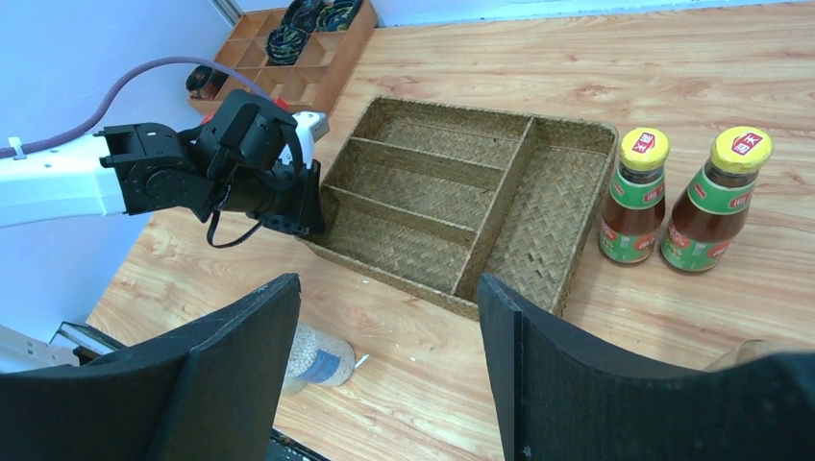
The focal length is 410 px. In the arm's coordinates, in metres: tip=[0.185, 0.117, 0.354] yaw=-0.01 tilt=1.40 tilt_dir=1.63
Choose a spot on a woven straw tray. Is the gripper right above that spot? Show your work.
Woven straw tray: at (423, 197)
Spot straight below the gripper: (515, 402)
Offset right in the image ≈ -0.090 m
Offset up in the image ≈ 0.264 m
Image right, in the arm's axes = (cos(yaw), sin(yaw)) = (cos(-0.01), sin(-0.01)) = (1.000, -0.010)
Image up, in the arm's axes = (-sin(yaw), cos(yaw)) = (0.010, 1.000)
Move = offset right × image right + offset up × image up = -0.090 × (1.000, -0.010) + 0.264 × (0.010, 1.000) = (-0.087, 0.265) m
Target = tip + move = (0.185, 0.117) + (-0.087, 0.265) = (0.098, 0.382) m
Distance to move = √((-0.087)² + 0.265²) = 0.279 m
Lined up (within 0.02 m)? 0.279 ≥ 0.02, so no
